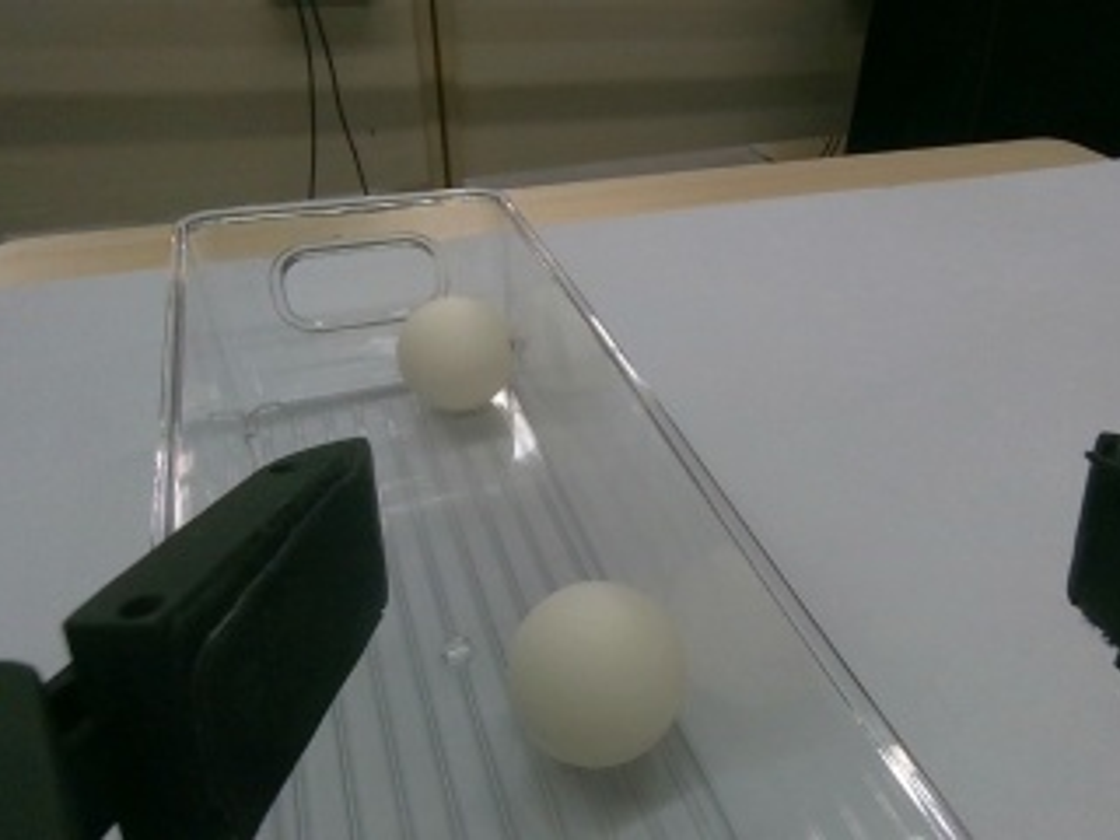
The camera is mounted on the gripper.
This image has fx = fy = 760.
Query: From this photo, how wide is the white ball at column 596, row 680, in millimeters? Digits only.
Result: 37
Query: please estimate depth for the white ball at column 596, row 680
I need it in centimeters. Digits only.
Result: 15.8
